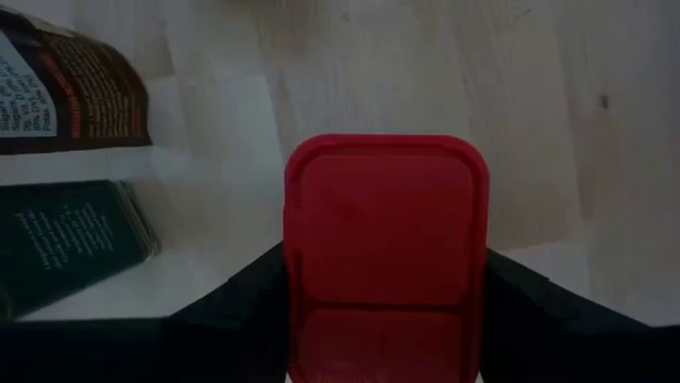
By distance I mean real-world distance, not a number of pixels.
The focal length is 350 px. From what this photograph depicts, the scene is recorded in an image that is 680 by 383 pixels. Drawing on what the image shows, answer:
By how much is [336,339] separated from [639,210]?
0.504 feet

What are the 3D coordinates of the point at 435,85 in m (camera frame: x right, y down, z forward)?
(0.041, -0.048, 0.154)

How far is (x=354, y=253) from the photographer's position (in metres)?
0.080

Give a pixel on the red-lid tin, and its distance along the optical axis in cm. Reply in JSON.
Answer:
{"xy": [385, 250], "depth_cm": 7.9}

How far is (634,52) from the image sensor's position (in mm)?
147

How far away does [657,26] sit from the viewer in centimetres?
14.6

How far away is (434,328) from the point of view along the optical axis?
80 millimetres

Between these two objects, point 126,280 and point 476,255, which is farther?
point 126,280

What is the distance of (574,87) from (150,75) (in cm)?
19.3

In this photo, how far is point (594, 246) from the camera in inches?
6.09

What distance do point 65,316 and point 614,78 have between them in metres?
0.286

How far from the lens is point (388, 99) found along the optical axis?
0.510ft

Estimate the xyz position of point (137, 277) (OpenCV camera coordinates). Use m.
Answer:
(-0.102, 0.042, 0.171)

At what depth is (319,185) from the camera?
0.079 meters

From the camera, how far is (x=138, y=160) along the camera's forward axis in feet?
0.544

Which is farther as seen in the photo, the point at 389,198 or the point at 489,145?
the point at 489,145

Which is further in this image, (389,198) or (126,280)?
(126,280)

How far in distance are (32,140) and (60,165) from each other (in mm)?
71
